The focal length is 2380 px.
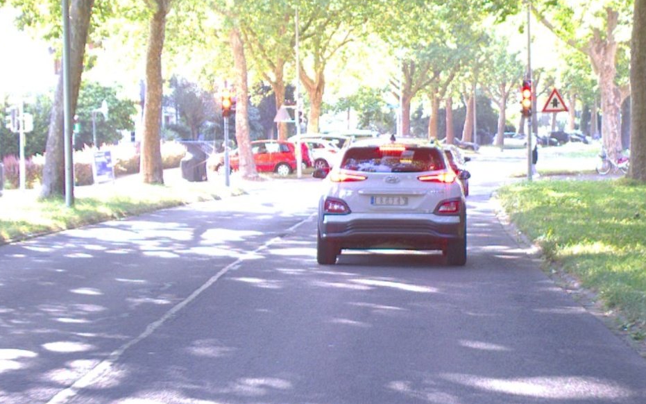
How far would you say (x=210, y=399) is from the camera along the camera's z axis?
13505 mm

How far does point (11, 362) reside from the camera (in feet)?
52.0

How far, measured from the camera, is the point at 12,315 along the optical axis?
19.7m

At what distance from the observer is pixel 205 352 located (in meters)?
16.5

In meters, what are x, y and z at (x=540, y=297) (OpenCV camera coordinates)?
(2.04, 0.89, 22.33)

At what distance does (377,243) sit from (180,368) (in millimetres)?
13212

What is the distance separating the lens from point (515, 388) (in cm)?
1427

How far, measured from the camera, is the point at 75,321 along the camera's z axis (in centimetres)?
1910

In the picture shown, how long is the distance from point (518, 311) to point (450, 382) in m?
5.97

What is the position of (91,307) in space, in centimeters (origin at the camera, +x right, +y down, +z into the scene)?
(-200, 91, 2070)

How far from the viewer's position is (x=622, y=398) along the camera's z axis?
539 inches

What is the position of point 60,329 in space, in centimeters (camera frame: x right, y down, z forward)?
(-202, 97, 1835)

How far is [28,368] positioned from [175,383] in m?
1.42

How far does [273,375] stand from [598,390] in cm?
212

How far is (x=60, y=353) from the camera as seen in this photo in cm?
1669

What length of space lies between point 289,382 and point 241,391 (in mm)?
523

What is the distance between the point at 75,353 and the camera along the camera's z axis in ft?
53.8
